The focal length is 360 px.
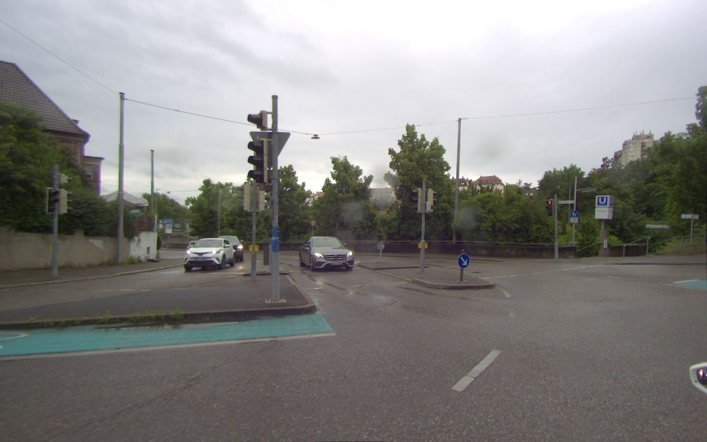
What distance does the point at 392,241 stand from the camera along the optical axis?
29.9 metres

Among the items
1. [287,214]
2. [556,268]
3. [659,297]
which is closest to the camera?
[659,297]

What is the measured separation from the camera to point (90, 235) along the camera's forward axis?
18019mm

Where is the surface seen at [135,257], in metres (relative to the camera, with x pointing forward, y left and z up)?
(21.77, 13.24, -1.95)

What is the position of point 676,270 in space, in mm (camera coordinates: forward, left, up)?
(12533, -11078, -1552)

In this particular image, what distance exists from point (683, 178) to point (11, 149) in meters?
34.7

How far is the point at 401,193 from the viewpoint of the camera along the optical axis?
31277mm

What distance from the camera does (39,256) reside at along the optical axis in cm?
1543

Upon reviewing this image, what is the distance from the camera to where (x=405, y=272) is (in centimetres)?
1281

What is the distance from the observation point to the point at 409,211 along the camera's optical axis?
3111 centimetres

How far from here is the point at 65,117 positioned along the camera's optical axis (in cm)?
2557

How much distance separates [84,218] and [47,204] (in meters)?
4.90

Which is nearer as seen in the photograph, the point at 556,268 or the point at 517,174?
the point at 556,268

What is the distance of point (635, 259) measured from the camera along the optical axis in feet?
53.1

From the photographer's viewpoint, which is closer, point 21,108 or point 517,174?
point 21,108

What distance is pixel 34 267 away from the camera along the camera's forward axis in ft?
49.7

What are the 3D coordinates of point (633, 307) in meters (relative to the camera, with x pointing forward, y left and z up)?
(6.90, -5.28, -1.53)

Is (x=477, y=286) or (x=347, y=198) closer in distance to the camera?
(x=477, y=286)

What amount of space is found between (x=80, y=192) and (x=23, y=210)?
270cm

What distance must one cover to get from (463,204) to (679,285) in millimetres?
14818

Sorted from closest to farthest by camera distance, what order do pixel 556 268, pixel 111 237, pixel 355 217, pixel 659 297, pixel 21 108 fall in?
pixel 659 297 → pixel 556 268 → pixel 21 108 → pixel 111 237 → pixel 355 217

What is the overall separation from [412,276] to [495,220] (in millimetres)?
13943

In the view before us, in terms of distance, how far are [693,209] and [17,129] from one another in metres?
33.2
